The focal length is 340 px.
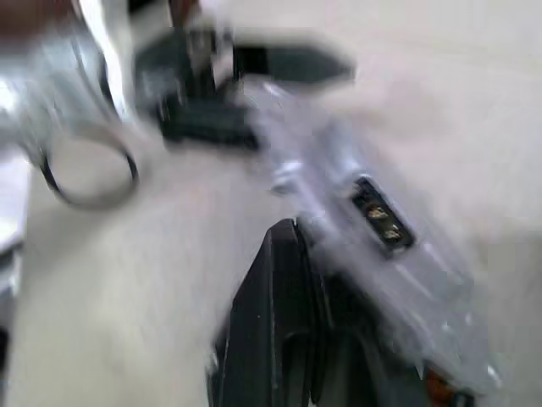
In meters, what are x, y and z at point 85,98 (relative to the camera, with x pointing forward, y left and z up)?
(0.187, 0.102, 0.059)

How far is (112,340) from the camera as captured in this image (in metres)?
0.17

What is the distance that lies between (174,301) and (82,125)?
0.12m

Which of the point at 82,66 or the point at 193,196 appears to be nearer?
the point at 82,66

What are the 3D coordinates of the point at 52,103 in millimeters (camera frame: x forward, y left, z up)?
(192, 124, 57)

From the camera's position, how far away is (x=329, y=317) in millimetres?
61

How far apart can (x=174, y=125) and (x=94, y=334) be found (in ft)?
0.39

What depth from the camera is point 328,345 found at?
61 mm

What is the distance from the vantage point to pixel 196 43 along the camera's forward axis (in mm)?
170

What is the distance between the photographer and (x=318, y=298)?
6.4 centimetres

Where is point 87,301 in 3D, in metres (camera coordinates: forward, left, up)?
(0.196, 0.106, -0.058)

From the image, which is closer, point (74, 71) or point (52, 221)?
point (74, 71)

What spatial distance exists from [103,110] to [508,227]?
22.0 cm

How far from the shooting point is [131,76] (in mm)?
162

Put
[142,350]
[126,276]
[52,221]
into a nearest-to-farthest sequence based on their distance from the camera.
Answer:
[142,350] < [126,276] < [52,221]

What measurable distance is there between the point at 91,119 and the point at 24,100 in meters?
0.04

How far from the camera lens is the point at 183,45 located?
16.6 cm

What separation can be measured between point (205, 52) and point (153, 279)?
0.422ft

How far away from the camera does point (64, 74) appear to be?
180 millimetres

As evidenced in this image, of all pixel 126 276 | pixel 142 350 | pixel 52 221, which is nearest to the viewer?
pixel 142 350

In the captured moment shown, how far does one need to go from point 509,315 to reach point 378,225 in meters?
0.09

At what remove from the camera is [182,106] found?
0.525 feet
